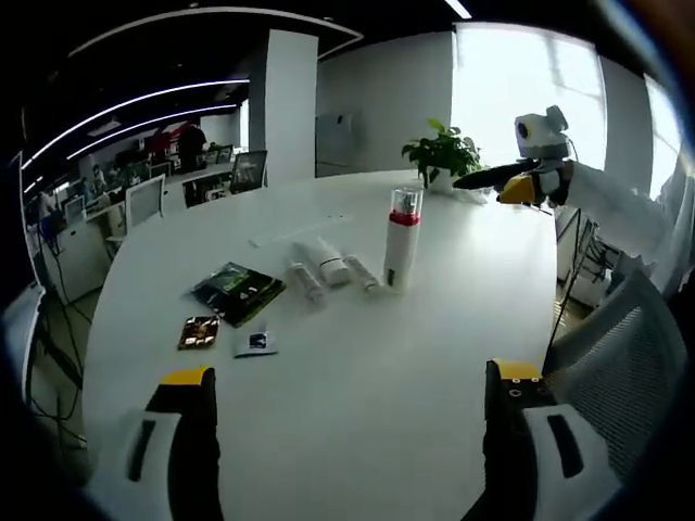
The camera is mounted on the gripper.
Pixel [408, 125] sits 245cm from the camera.
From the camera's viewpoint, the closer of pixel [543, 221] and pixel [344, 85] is pixel [543, 221].
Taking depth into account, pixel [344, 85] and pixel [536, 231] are 357cm apart.
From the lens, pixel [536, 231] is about 68cm away.
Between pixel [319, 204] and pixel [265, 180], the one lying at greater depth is pixel [265, 180].
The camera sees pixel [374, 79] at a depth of 250cm.
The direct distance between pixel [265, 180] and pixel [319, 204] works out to 231cm.
